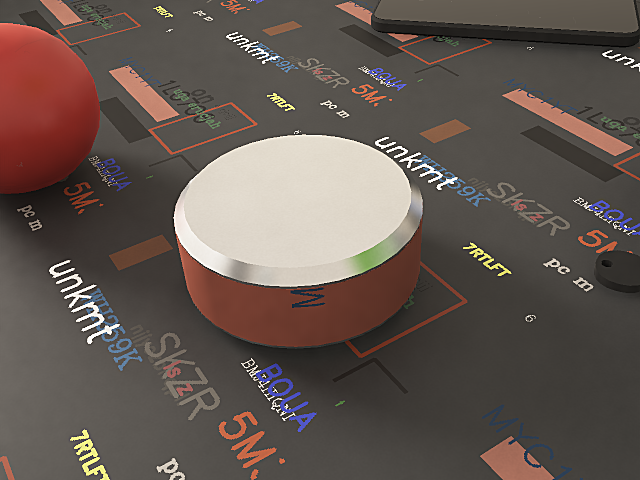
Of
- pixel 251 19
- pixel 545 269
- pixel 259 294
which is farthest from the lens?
pixel 251 19

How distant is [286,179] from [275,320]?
0.05m

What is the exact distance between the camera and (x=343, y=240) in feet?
0.75

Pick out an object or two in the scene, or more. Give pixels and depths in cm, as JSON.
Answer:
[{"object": "can", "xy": [300, 240], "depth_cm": 23.0}]

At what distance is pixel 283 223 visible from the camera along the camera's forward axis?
0.24 m

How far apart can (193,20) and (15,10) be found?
127 millimetres

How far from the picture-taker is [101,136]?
0.35 metres

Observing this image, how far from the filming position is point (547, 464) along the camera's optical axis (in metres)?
0.20

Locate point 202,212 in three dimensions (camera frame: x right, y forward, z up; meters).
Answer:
(-0.039, 0.244, 0.009)

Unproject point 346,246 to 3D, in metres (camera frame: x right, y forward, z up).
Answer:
(0.008, 0.226, -0.002)

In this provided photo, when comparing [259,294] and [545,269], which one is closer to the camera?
[259,294]

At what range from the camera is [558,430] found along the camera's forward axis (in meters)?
0.21

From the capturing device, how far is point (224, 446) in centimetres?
21.3

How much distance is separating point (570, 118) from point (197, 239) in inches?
8.01

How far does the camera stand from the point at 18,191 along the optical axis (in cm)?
30.5

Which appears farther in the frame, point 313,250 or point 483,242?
point 483,242

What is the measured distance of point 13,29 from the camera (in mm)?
294

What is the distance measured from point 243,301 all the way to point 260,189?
0.04 meters
